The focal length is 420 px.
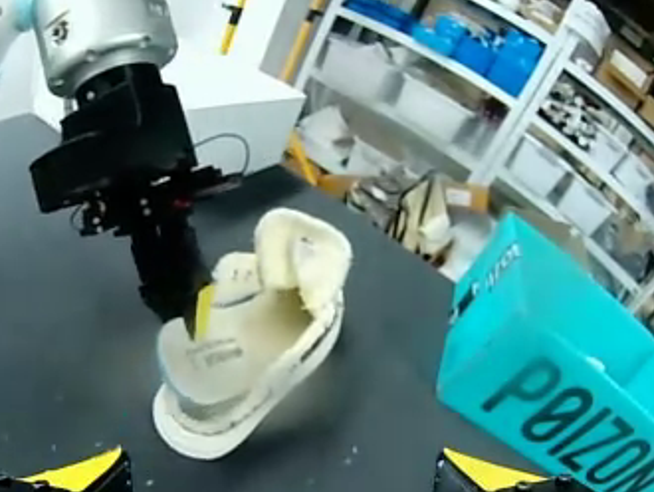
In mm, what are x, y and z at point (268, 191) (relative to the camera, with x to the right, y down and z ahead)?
(-93, -89, 669)

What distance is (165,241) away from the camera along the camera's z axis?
26.2 cm

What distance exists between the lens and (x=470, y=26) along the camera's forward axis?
6.916 ft

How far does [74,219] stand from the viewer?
1.428 ft

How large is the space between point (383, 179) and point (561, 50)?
1206mm

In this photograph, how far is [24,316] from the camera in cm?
30.8

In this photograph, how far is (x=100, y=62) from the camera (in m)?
0.217

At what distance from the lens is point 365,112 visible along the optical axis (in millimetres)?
2442

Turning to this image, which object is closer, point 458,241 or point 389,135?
point 458,241

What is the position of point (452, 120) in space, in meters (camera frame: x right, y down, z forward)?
(0.678, -0.691, 2.124)

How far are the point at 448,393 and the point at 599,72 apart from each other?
215.2 centimetres

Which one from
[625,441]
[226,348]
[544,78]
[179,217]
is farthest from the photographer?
[544,78]

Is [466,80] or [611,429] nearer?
[611,429]

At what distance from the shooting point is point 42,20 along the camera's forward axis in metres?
0.201

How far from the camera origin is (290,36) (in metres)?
2.260

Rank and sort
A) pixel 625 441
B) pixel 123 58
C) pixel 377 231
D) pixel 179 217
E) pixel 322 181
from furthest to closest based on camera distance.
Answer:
pixel 322 181
pixel 377 231
pixel 625 441
pixel 179 217
pixel 123 58

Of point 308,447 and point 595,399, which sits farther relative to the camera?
point 595,399

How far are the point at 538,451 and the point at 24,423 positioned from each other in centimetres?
54.6

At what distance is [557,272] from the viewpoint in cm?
61.3

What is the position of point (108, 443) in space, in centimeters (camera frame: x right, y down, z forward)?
(-16.7, 14.6, 26.1)

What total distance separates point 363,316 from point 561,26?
204.9cm

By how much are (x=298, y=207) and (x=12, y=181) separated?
1.415ft

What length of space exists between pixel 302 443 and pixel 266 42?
7.527 ft
